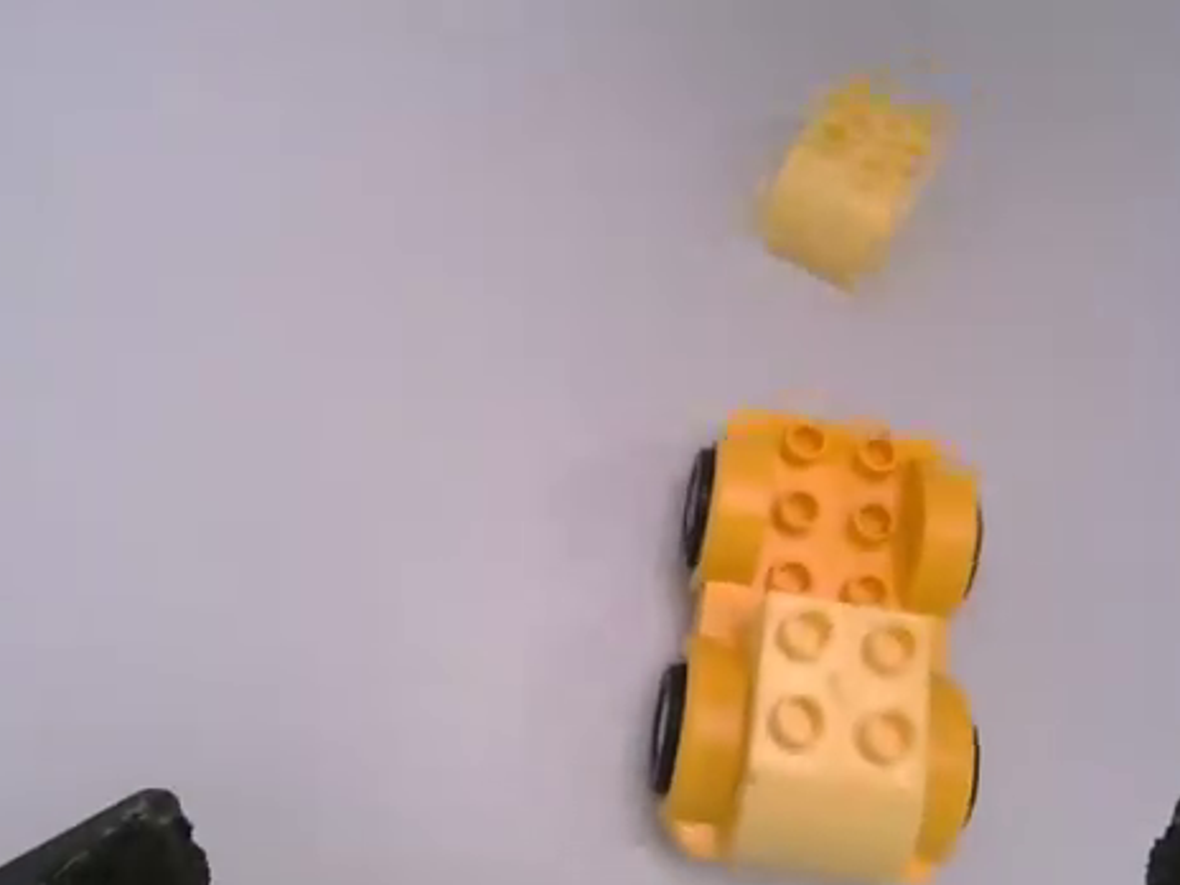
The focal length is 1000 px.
Input: Need depth of the small yellow block near 853,176 from the camera.
Options: 120.3 centimeters | 54.8 centimeters | 25.0 centimeters
Output: 25.0 centimeters
Input: Before I do anything, I need to know how wide the small yellow block near 853,176 is.
Options: 3.4 centimeters | 1.7 centimeters
Output: 3.4 centimeters
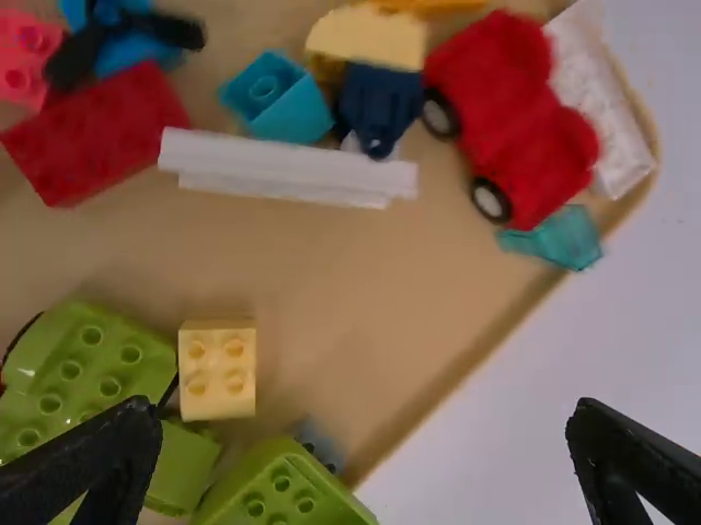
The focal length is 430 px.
Input: Need depth of the teal curved block near 276,98 from the camera.
Options: 10.1 centimeters | 17.6 centimeters
Output: 17.6 centimeters
Input: Before I do anything, I need to know how wide the teal curved block near 276,98 is.
Options: 8.0 centimeters | 4.1 centimeters | 15.6 centimeters
Output: 4.1 centimeters
